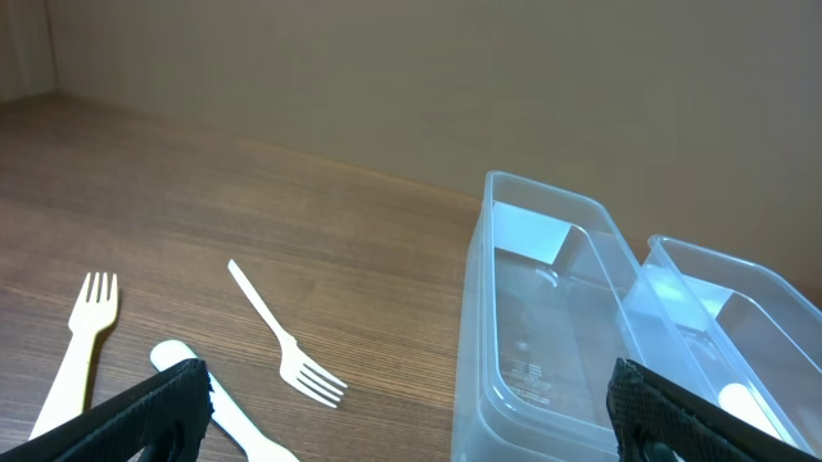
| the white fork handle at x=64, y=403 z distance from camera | 0.23 meters |
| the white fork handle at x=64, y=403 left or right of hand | left |
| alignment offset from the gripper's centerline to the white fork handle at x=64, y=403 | 0.19 meters to the left and 0.12 meters down |
